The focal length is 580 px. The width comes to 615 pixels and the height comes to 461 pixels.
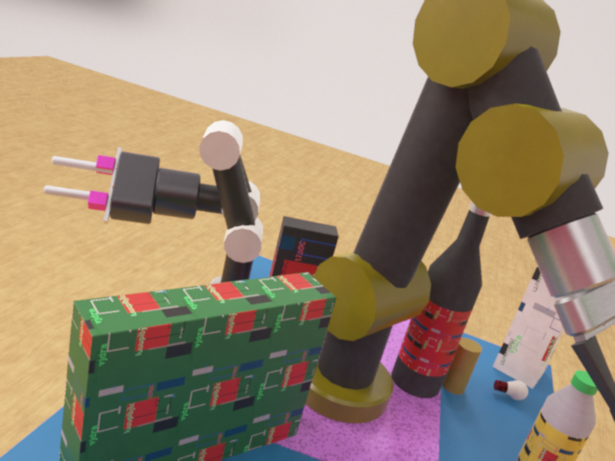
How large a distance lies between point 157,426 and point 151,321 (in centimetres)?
12.3

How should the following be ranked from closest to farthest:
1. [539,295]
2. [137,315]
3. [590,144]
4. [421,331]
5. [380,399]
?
[137,315], [590,144], [380,399], [421,331], [539,295]

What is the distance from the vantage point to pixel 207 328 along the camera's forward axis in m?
0.544

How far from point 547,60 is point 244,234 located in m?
0.476

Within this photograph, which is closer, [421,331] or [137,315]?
[137,315]

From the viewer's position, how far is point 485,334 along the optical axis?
2.809 m

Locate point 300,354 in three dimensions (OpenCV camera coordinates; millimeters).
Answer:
(-8, 138, 642)

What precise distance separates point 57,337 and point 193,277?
0.724 metres

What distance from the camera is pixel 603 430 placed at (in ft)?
7.570

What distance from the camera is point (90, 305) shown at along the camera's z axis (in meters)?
0.512

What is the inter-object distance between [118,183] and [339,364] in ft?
1.359

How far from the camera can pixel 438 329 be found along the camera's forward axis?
795 mm

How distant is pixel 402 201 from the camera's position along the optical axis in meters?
0.651

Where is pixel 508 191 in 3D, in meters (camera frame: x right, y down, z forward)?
(0.189, -0.036, 0.541)

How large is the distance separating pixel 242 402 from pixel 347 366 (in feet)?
0.577

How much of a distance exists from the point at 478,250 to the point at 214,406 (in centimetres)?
40.3

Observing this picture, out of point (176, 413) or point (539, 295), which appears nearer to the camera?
point (176, 413)

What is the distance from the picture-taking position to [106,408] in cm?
51.7

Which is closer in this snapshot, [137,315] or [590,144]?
[137,315]

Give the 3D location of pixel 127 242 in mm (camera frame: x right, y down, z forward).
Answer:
(-876, 58, 2809)

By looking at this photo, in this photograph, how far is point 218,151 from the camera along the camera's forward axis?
0.817 m

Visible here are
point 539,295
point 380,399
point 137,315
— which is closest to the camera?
point 137,315

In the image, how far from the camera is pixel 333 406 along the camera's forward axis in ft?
2.426
